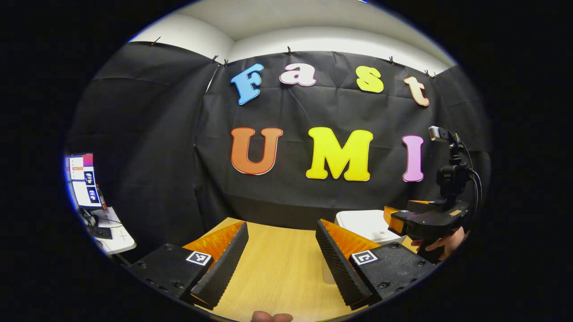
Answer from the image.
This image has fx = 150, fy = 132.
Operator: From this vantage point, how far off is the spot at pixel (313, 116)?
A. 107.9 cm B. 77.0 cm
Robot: B
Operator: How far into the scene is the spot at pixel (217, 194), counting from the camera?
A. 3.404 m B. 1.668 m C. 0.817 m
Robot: C
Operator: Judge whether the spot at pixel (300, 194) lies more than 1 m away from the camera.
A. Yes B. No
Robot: B
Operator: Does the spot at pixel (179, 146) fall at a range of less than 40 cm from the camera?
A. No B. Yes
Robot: A
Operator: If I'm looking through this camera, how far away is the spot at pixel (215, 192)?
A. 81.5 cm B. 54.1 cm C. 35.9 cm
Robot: A
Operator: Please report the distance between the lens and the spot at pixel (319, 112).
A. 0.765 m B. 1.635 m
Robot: A
